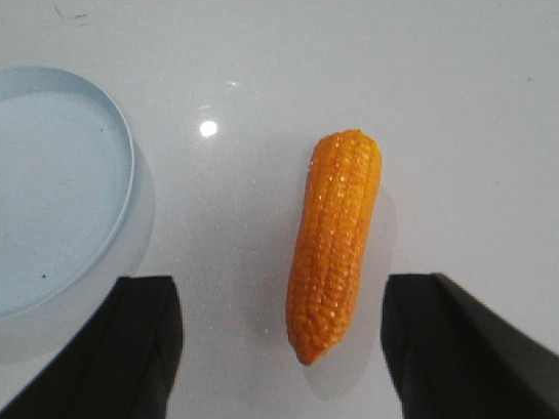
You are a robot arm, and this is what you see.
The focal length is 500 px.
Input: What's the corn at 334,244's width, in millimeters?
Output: 39 mm.
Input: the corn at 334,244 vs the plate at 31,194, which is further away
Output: The plate.
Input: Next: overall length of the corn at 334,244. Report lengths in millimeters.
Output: 137 mm.
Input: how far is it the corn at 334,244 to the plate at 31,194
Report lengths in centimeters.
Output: 21.7 cm.
